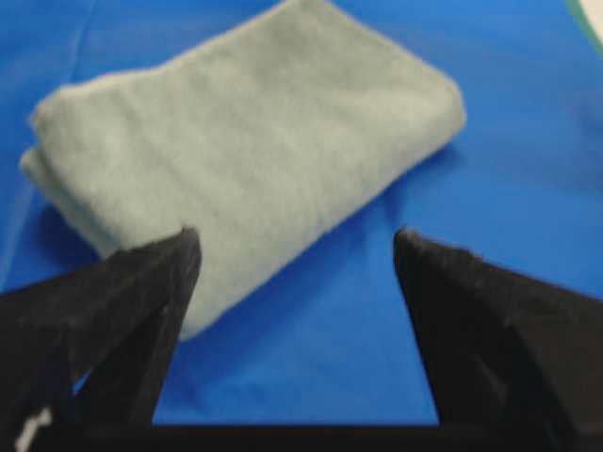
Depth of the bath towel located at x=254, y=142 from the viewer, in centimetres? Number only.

42.5

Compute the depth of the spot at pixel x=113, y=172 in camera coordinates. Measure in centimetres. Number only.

39.6

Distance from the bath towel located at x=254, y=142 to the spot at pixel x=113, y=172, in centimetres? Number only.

9.9

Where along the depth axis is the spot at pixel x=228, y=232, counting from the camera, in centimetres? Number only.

38.0

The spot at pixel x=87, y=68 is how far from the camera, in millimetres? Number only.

549

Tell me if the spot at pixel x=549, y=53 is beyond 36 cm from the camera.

yes

